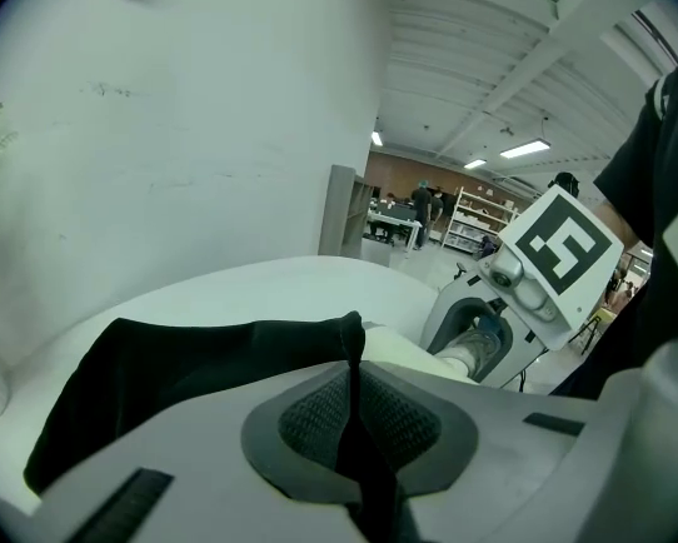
Q: Based on this photo, what's the distance between the surface at (270, 190) and the surface at (485, 177)?
A: Approx. 531.3 centimeters.
Q: What's the camera's distance to the surface at (270, 190)?
A: Approx. 56.6 centimeters.
Q: dist the surface at (445, 194) to the surface at (377, 210)?
A: Approx. 198.6 centimeters.
Q: how far the surface at (516, 358) from the surface at (514, 343)
A: Approx. 1.3 centimeters.
